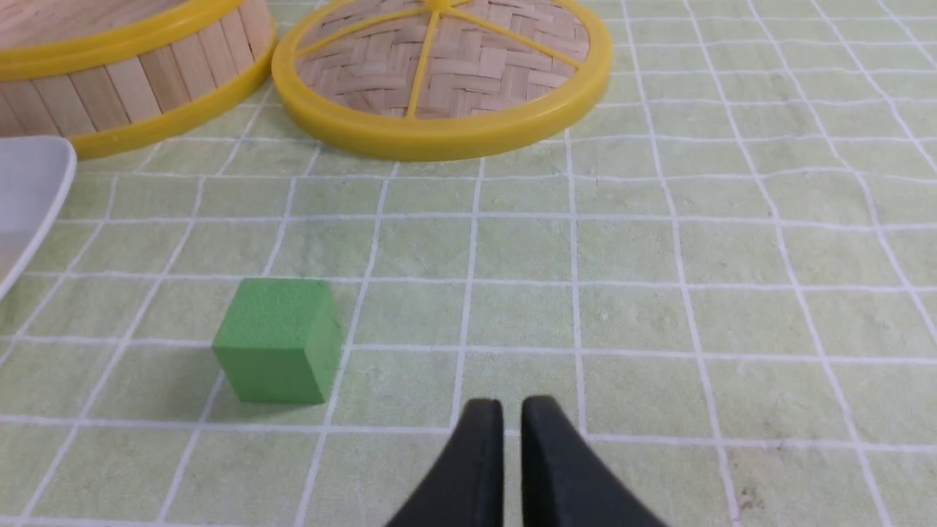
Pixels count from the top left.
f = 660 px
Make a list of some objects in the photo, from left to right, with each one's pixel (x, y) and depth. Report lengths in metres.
1. white bowl: [37, 173]; 0.349 m
2. yellow woven basket: [106, 77]; 0.368 m
3. green cube: [277, 340]; 0.238 m
4. yellow woven basket lid: [401, 80]; 0.392 m

